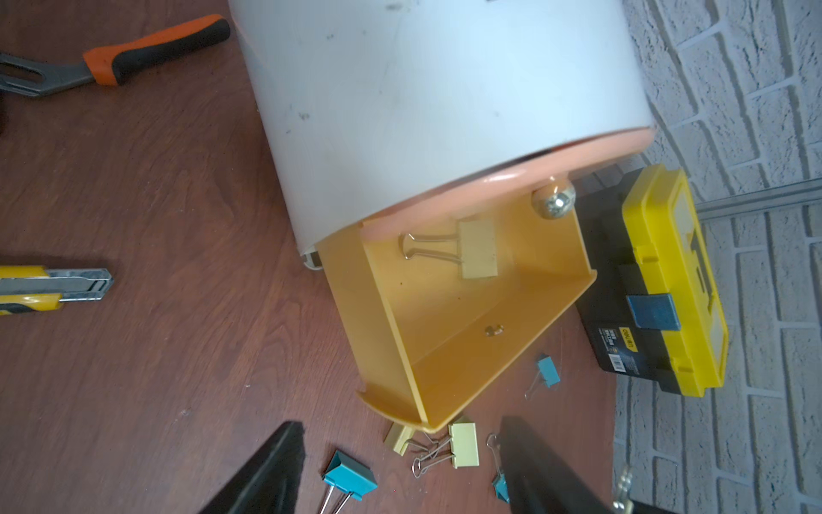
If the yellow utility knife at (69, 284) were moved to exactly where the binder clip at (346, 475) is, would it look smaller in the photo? yes
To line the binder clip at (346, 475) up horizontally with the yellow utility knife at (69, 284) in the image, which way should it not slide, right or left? right
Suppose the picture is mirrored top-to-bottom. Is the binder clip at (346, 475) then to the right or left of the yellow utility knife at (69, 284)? right
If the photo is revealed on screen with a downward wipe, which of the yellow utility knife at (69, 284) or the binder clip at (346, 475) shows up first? the yellow utility knife
